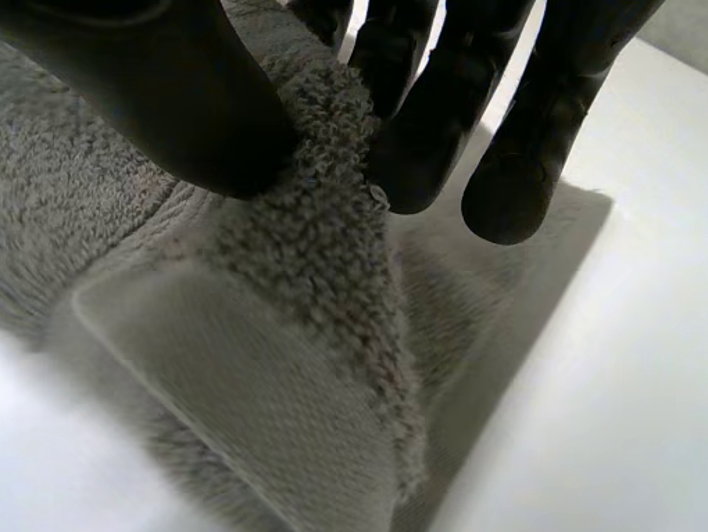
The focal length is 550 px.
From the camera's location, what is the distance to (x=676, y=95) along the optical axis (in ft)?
1.603

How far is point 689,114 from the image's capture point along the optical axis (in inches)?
18.03

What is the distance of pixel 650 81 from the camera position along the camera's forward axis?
1.653 ft

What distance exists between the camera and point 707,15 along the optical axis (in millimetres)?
542
